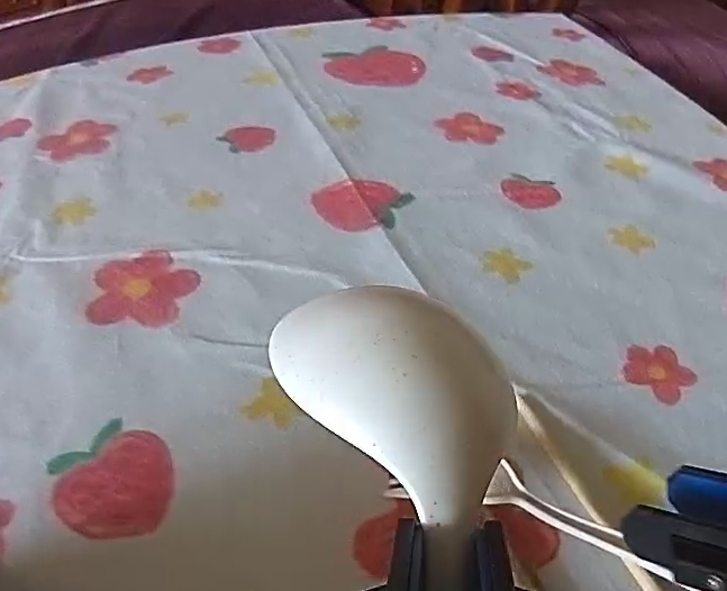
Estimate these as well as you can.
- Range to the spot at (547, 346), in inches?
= 11.7
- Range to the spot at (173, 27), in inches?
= 34.7
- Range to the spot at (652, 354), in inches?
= 11.6
